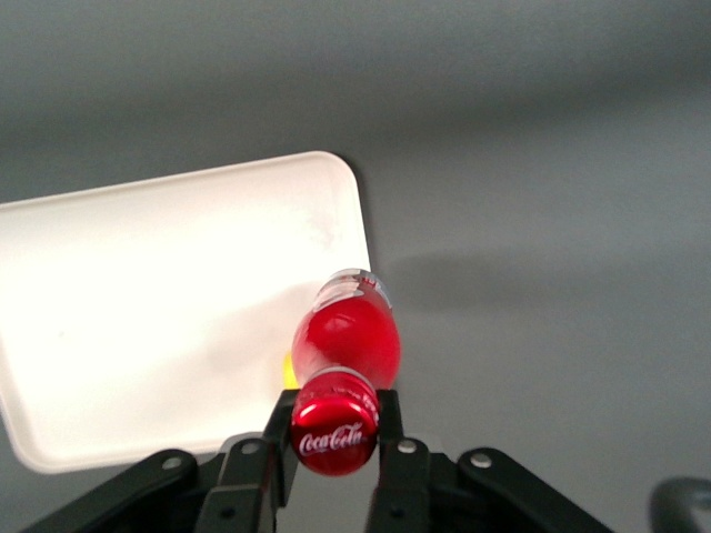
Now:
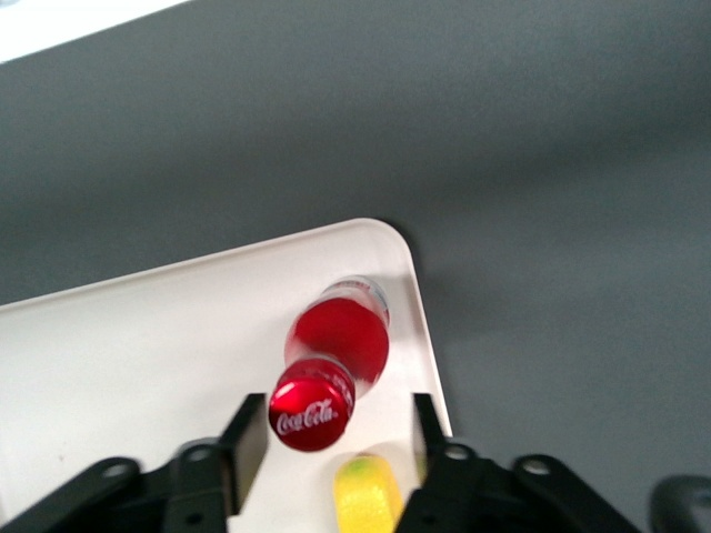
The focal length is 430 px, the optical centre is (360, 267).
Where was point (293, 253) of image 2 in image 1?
[261, 177]
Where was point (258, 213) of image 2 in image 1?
[233, 140]
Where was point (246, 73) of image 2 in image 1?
[228, 15]
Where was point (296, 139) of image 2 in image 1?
[269, 78]
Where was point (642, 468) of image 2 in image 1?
[527, 370]
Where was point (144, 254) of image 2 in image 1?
[134, 168]
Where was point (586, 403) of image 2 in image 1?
[489, 317]
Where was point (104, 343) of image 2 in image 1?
[97, 242]
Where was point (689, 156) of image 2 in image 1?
[591, 123]
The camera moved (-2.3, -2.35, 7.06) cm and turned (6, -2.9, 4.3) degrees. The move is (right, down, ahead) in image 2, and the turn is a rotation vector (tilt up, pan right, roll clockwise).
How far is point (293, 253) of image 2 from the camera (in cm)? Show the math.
In image 1: (261, 177)
Lens distortion: small
With the camera's turn undone = (261, 177) rotated by (-6, 2.9, -4.3) degrees = (280, 230)
Disparity in y = 230 − 253 = -23 px
Pixels from centre = 230 − 267 = -37 px
Depth = (focal length × move down − pixels from centre × move ahead) / disparity = (430 × (-2.35) − (-37) × 7.06) / (-23) = (-1010.5 − (-261.22)) / (-23) = -749.28 / (-23) = 32.6 cm
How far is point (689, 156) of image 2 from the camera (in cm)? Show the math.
In image 1: (591, 123)
Lens distortion: small
With the camera's turn undone = (591, 123) rotated by (-6, 2.9, -4.3) degrees = (602, 151)
Disparity in x = 602 − 689 = -87 px
Pixels from centre = 602 − 360 = 242 px
Depth = (focal length × move right − pixels from centre × move ahead) / disparity = (430 × (-2.3) − 242 × 7.06) / (-87) = (-989 − 1708.52) / (-87) = -2697.52 / (-87) = 31.0 cm
